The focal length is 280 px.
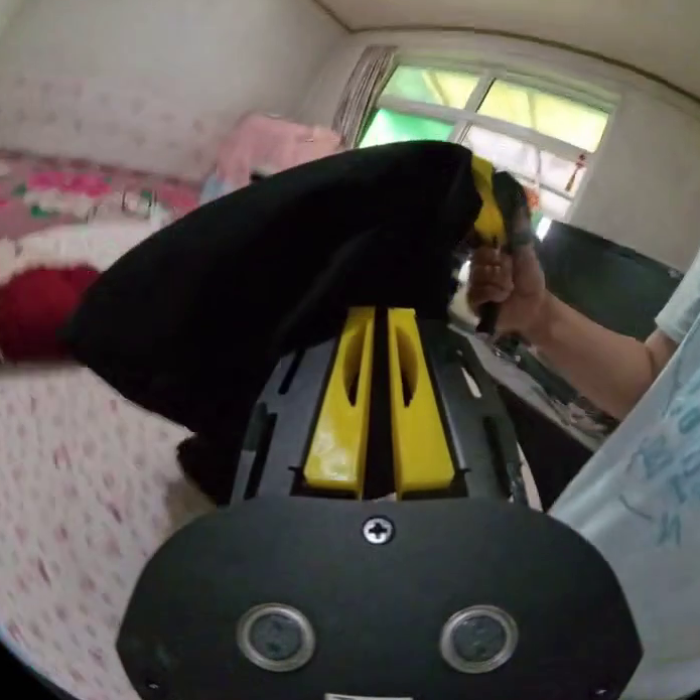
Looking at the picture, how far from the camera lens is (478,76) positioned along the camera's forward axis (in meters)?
1.247

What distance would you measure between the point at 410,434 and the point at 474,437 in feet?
0.058

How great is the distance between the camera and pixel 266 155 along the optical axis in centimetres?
163.3

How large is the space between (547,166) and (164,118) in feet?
9.047

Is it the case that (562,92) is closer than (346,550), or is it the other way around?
(346,550)

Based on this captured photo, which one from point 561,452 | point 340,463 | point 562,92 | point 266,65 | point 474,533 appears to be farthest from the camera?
point 266,65

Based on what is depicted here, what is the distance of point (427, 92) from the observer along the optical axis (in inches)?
61.41

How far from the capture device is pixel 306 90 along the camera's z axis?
6.325 feet

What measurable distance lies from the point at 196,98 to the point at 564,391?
300.2 centimetres

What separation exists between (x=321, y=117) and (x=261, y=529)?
2713 millimetres

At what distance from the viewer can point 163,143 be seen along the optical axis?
1547 millimetres

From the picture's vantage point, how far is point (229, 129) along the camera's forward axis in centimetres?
180.6

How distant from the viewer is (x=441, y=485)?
64mm

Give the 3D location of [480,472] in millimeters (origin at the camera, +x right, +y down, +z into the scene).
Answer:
(31, 31, 63)

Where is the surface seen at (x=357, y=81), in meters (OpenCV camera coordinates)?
(-0.008, -2.148, 1.628)

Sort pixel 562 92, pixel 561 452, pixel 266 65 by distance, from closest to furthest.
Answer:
1. pixel 561 452
2. pixel 562 92
3. pixel 266 65

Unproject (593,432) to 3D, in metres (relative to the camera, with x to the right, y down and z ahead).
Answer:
(0.864, 0.337, 0.769)

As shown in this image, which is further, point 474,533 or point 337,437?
point 337,437

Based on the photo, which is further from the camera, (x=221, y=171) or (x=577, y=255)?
(x=221, y=171)

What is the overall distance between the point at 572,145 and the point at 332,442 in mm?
2053

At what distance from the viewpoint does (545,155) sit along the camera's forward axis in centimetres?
121.4

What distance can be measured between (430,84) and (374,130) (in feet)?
2.026

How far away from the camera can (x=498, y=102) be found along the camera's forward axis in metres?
1.282
